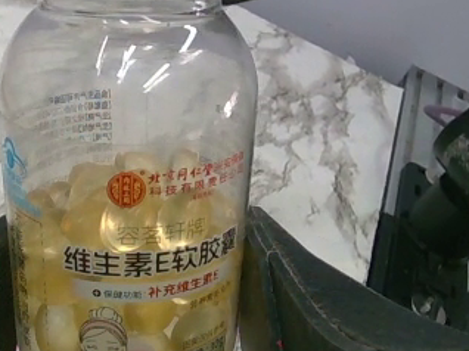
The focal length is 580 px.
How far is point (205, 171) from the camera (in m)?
0.098
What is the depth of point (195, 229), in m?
0.100
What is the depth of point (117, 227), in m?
0.097
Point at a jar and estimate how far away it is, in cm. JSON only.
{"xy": [127, 106], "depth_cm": 9.2}
